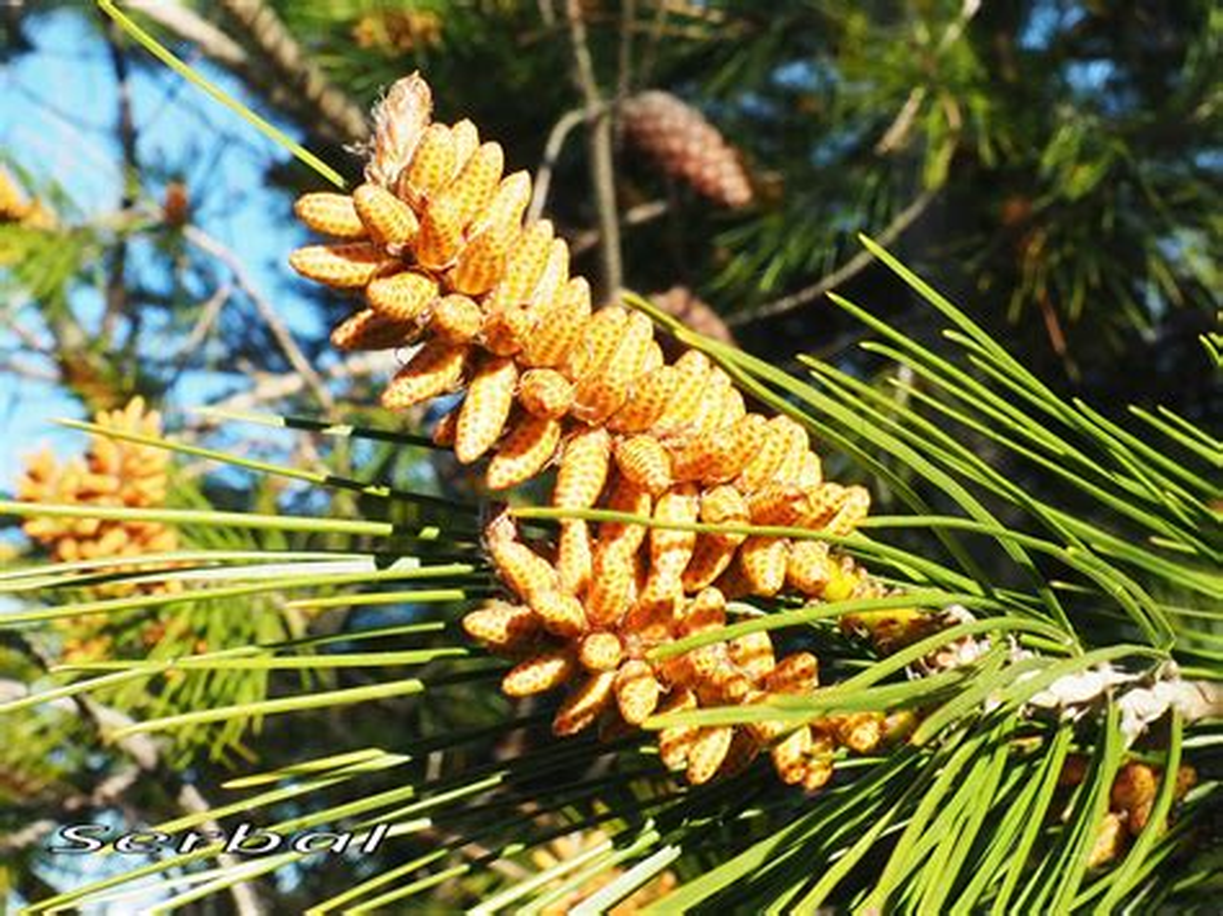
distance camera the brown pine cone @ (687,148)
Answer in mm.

Its depth is about 1069 millimeters.

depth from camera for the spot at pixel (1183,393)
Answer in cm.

Roughly 114.3 centimeters.

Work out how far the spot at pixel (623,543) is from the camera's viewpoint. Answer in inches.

That's 22.5 inches.

